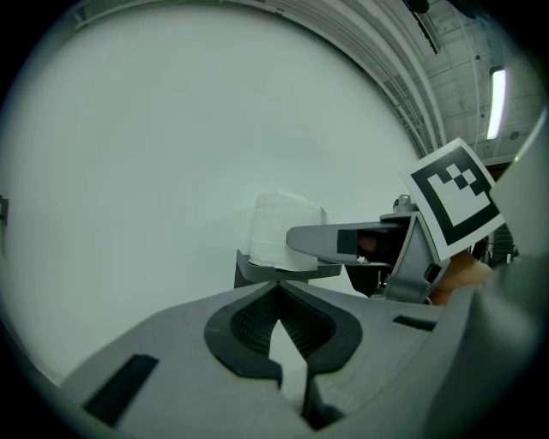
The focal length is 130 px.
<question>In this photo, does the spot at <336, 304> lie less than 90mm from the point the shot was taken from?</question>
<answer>yes</answer>
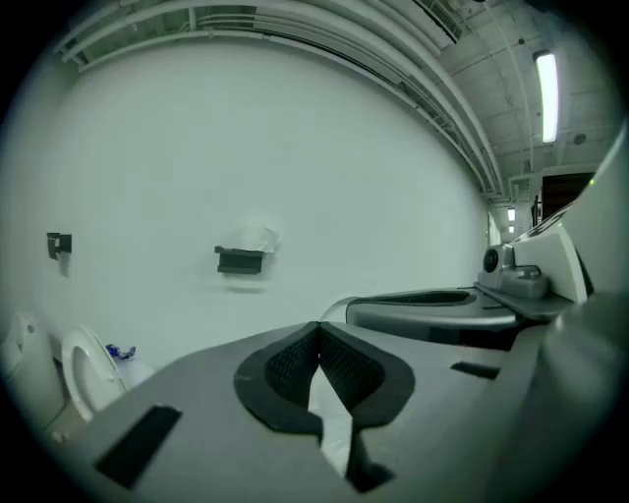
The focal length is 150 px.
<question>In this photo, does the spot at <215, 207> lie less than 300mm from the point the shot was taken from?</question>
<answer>no</answer>
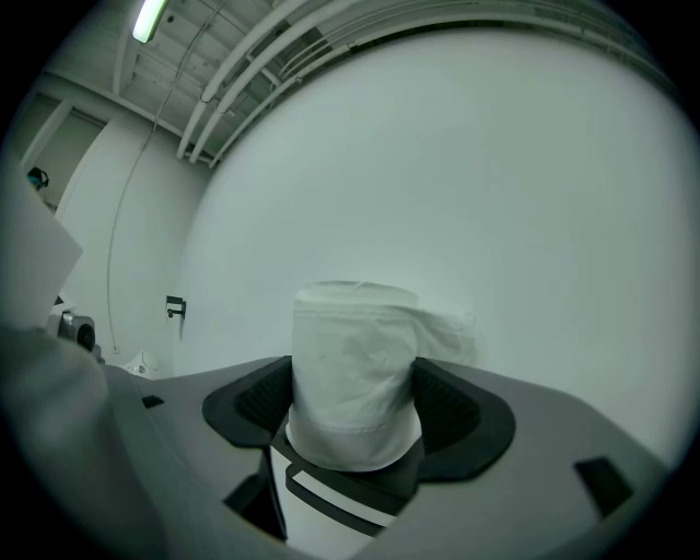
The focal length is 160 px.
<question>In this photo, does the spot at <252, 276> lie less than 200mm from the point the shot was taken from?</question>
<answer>no</answer>
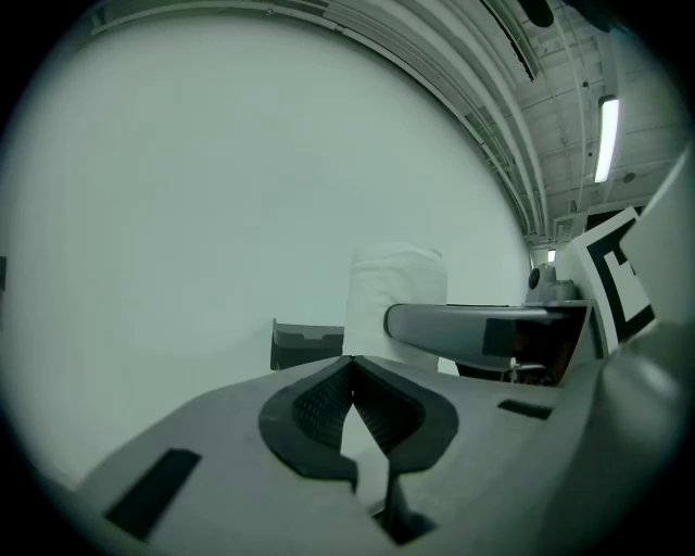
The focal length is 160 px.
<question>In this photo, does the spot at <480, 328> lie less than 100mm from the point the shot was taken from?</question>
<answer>yes</answer>
